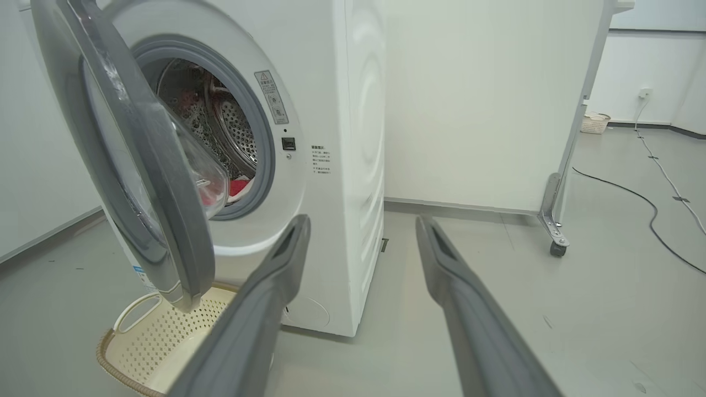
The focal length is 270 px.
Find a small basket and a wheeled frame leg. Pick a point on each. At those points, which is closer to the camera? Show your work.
Small basket: pixel (594, 123), depth ≈ 202.3 cm
Wheeled frame leg: pixel (557, 250), depth ≈ 86.3 cm
Comparison: 86.3 < 202.3
Closer: wheeled frame leg
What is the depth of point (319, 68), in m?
0.35
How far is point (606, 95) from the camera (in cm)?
207.7
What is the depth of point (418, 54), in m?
0.81
